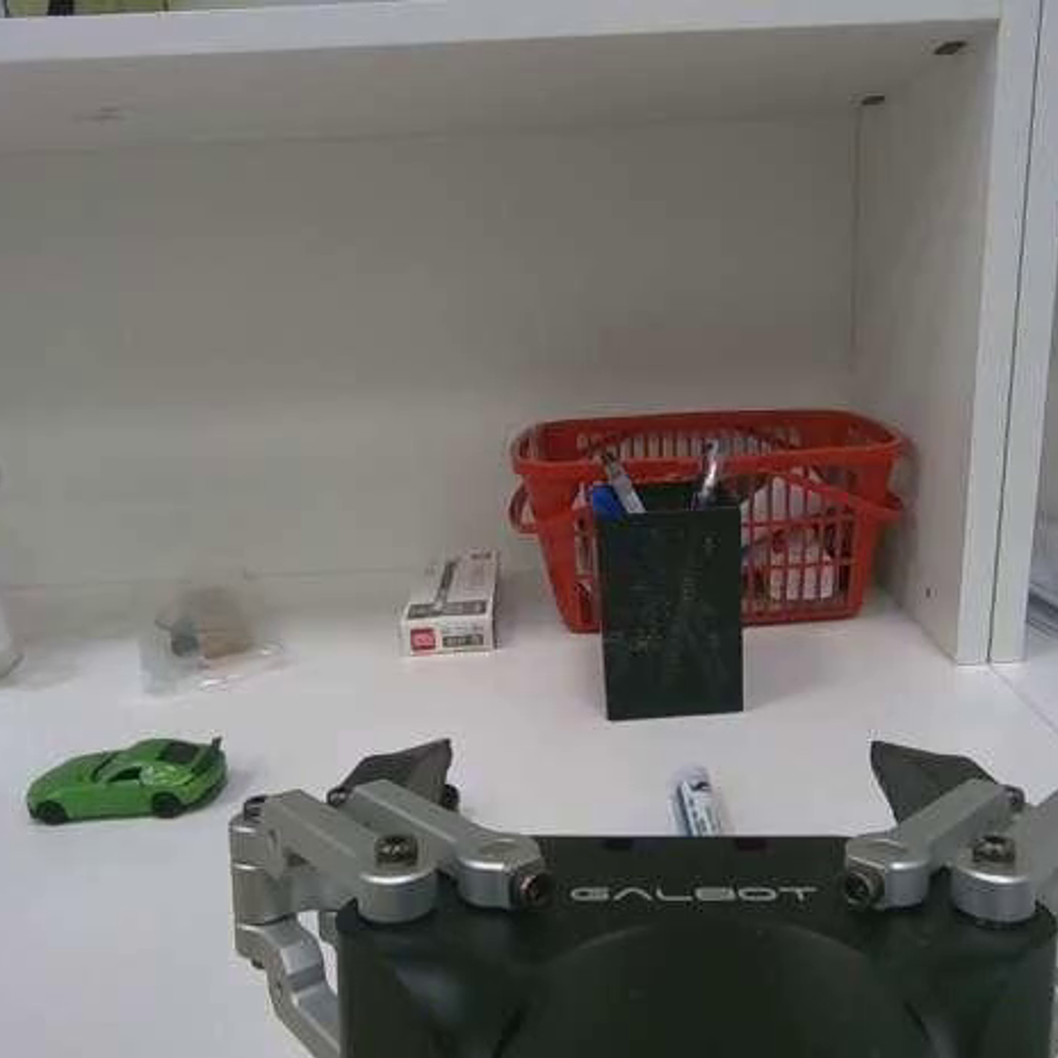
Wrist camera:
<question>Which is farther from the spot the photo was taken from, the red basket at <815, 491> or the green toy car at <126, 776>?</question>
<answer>the red basket</answer>
